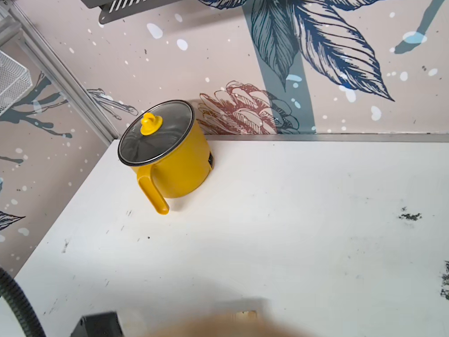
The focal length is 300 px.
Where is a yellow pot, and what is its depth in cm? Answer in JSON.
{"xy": [165, 150], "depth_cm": 55.1}
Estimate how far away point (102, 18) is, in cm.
43.2
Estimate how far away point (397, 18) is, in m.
0.429
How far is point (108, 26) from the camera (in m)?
0.644
